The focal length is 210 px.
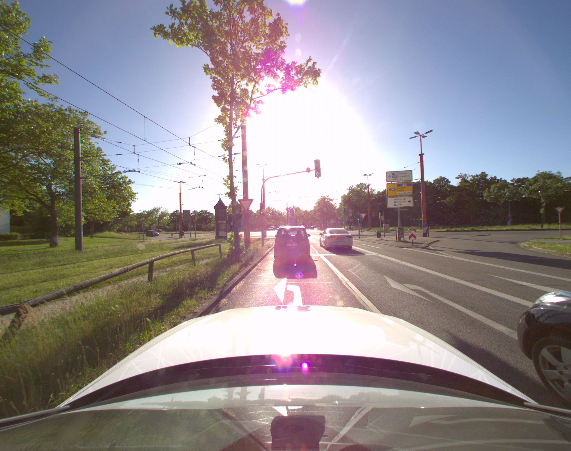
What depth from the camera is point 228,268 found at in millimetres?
7197

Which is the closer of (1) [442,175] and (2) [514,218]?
(2) [514,218]

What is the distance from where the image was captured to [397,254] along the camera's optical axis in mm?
11393

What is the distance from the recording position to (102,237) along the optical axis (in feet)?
149

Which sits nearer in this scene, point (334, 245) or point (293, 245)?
point (293, 245)

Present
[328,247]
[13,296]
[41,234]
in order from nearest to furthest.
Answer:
[13,296] → [328,247] → [41,234]

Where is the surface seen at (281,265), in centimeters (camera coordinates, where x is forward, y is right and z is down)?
(884, -33, 167)

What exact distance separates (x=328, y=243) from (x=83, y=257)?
13.8m

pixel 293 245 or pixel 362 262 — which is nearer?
pixel 362 262

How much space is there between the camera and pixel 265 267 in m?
8.20

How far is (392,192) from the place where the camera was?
756 inches

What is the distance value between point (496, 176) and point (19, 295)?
78.5 metres

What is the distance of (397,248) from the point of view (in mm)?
14345

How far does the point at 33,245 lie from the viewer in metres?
27.7

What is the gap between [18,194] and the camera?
2343 cm

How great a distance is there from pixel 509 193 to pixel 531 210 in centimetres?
2029

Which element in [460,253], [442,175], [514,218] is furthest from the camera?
[442,175]

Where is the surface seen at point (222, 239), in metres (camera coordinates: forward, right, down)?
(23.36, -7.35, 1.69)

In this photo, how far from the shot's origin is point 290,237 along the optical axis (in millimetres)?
9495

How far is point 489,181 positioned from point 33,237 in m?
96.3

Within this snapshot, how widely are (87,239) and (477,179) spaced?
89.7 metres

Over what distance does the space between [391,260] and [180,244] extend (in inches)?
793

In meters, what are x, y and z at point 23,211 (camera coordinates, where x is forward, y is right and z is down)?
(25.87, -32.21, -1.48)
